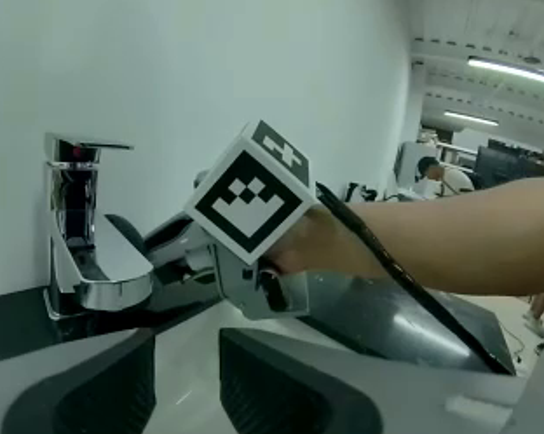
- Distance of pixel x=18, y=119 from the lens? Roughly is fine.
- 15 cm
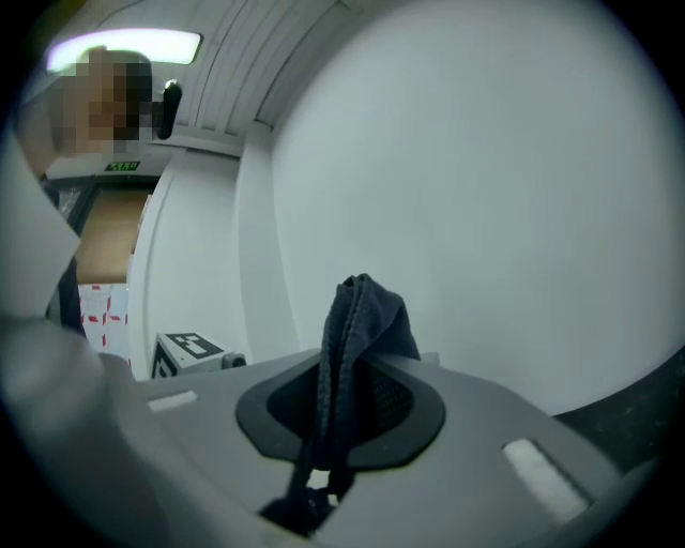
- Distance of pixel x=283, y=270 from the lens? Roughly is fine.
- 73 cm
